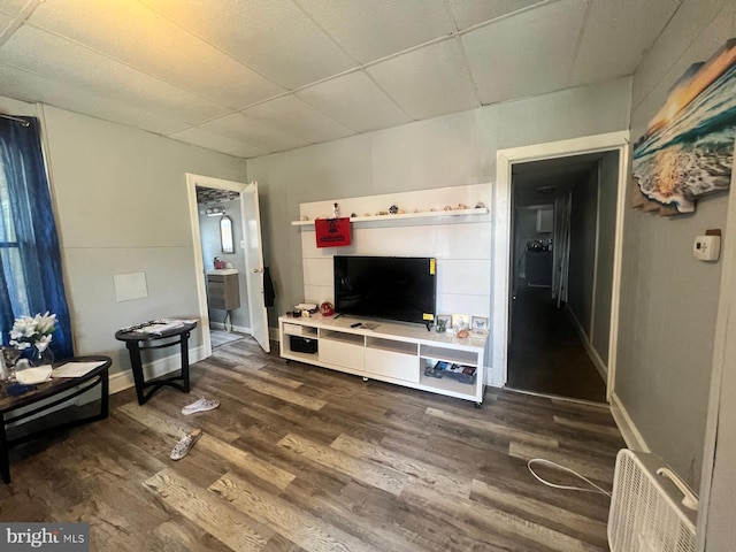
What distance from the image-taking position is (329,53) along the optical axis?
1.69 meters

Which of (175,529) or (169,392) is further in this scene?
(169,392)

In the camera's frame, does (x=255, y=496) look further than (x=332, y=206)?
No

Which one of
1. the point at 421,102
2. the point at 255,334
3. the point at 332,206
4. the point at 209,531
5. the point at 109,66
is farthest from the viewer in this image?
the point at 255,334

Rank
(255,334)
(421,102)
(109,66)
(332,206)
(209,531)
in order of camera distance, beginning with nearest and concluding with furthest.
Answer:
(209,531), (109,66), (421,102), (332,206), (255,334)

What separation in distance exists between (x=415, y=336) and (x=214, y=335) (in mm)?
3365

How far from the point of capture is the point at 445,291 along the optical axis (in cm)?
267

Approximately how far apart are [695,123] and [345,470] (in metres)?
2.38

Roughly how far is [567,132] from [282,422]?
10.3ft

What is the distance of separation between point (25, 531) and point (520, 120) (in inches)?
155

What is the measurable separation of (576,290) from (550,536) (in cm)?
407

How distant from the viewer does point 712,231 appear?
1.11m

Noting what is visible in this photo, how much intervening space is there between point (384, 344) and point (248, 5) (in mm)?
2518

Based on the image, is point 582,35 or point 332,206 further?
point 332,206

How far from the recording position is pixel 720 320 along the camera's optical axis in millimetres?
817

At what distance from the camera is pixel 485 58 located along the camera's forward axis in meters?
1.75

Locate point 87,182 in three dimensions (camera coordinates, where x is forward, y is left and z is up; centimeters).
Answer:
(244, 245, 82)

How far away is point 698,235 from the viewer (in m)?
1.20

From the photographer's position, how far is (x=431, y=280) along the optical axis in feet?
8.34

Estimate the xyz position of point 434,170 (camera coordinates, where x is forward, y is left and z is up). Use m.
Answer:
(2.63, -0.62, 0.99)

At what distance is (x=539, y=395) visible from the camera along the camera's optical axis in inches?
95.4

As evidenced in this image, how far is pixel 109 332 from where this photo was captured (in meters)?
2.61

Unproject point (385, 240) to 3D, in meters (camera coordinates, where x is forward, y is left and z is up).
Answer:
(2.90, -0.19, 0.36)
